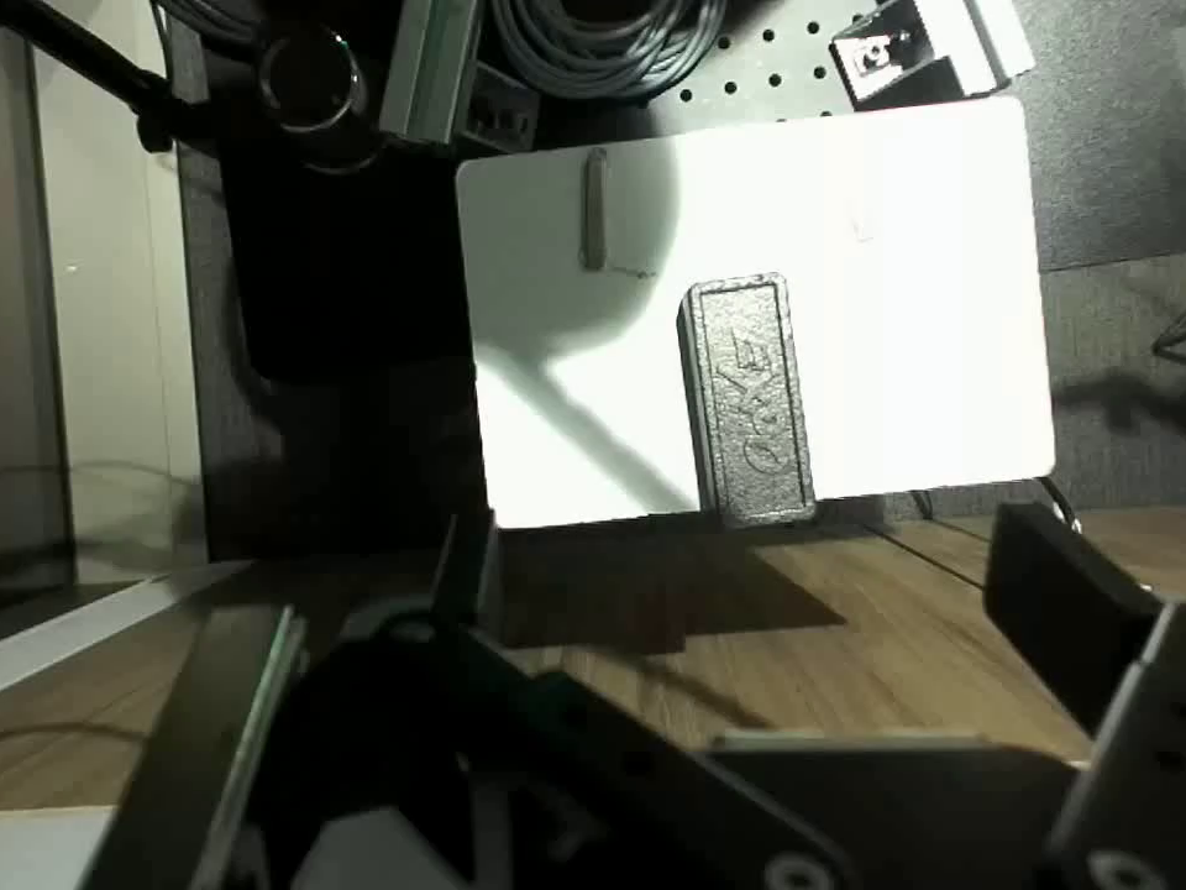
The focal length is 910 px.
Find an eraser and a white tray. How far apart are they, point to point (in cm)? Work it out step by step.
Eraser: pixel (751, 402), depth ≈ 46.4 cm
White tray: pixel (934, 397), depth ≈ 47.3 cm
Offset in the image plane ≈ 9.7 cm
Depth offset = 47.3 − 46.4 = 0.9 cm
Distance = √(offset in the image plane² + depth offset²) = √(9.7² + 0.9²) = 9.7 cm
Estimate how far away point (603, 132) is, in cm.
52.1
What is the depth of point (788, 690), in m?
0.66
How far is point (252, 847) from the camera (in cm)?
8.2
